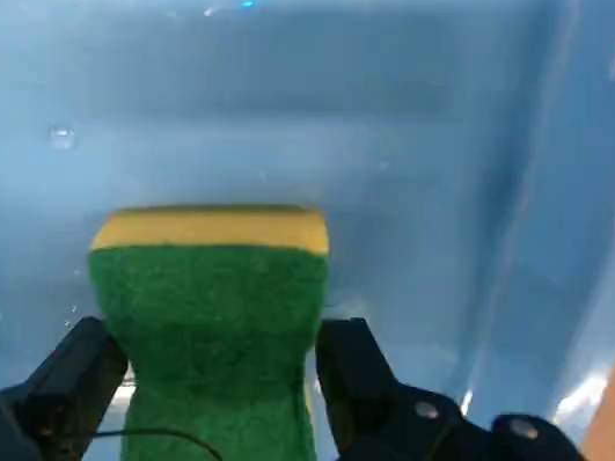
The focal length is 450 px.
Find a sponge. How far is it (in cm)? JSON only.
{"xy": [210, 293], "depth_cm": 12.1}
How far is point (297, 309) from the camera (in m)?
0.122
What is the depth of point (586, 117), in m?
0.116
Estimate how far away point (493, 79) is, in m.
0.127
